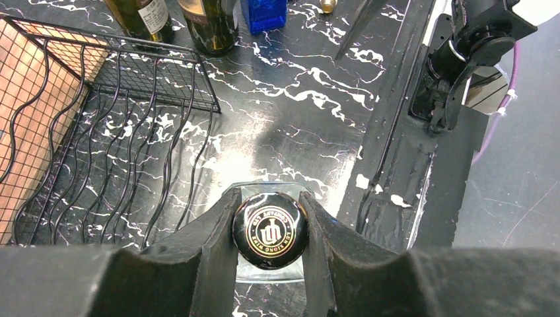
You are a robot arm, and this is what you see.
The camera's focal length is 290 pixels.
Question: Please estimate the fingertips' distance from the wine bottle at <210, 14>. I need it in cm. Roughly is fine. Leave out the unit.
Answer: 30

Question: How far would my fingertips travel in a straight line to get to the black-and-gold label? I need it in cm. Roughly is fine. Leave out the unit.
Answer: 4

